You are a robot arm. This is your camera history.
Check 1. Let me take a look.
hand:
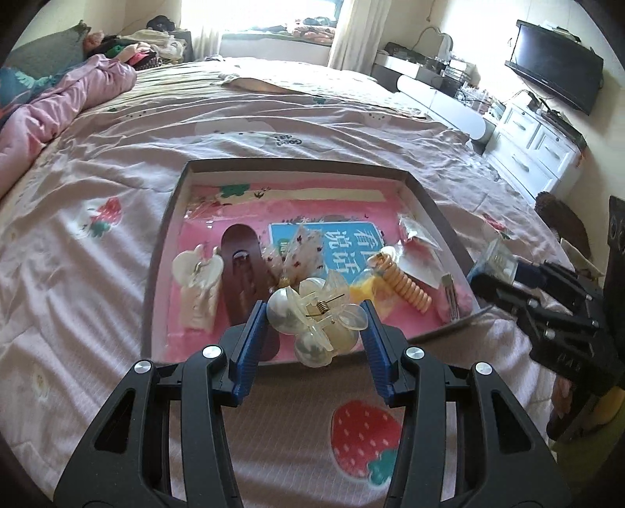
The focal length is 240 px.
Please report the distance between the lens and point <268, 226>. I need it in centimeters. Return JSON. {"estimate_cm": 24.4}
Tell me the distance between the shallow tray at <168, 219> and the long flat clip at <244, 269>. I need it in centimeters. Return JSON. {"estimate_cm": 9.1}
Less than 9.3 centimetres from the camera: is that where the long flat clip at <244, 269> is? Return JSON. {"estimate": false}
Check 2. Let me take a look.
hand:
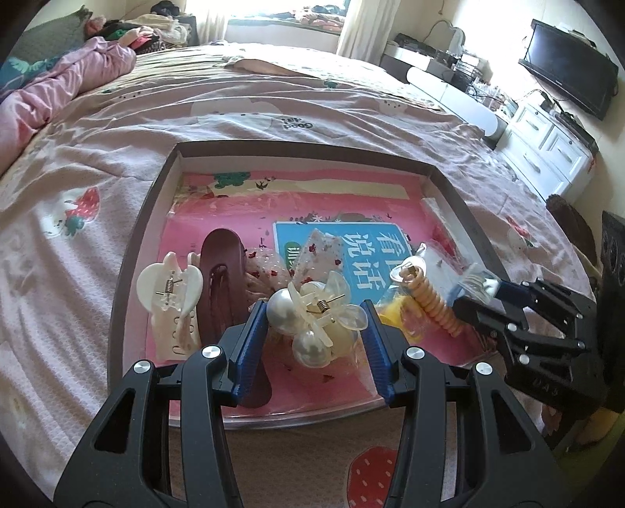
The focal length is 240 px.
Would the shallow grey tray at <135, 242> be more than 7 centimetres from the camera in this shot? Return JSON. {"estimate": true}
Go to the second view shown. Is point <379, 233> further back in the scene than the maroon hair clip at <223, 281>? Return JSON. {"estimate": true}
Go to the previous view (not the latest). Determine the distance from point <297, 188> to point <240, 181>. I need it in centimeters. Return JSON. {"estimate_cm": 7.1}
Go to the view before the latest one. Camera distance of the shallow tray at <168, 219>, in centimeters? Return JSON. {"estimate_cm": 18.7}
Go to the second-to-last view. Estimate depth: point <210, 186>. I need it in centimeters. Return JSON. {"estimate_cm": 26.8}
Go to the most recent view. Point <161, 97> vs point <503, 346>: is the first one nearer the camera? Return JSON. {"estimate": false}
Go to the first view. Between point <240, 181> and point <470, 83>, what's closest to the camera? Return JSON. {"estimate": "point <240, 181>"}
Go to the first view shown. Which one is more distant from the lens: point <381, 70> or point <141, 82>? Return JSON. {"estimate": "point <381, 70>"}
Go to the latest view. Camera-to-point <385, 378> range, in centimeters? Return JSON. {"estimate_cm": 7.1}
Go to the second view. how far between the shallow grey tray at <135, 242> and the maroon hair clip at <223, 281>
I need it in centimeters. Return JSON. {"estimate_cm": 6.6}
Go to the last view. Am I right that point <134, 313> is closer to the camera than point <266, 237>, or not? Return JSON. {"estimate": true}
